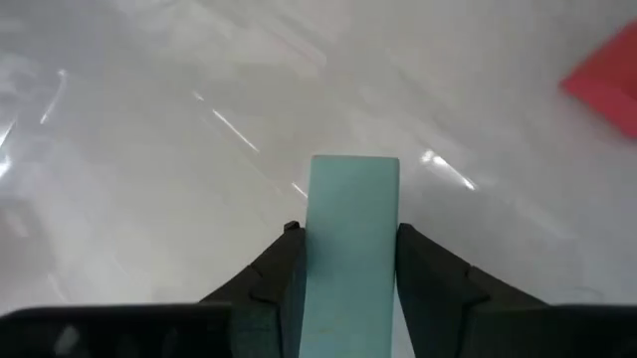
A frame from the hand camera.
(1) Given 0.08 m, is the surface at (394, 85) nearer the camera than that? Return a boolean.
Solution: False
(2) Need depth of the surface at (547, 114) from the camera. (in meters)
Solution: Approximately 0.127 m.
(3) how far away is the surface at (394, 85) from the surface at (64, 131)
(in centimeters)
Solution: Close to 22.0 cm.
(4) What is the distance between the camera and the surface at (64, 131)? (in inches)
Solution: Approximately 8.5 in.
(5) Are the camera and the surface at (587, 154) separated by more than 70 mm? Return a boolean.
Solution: True
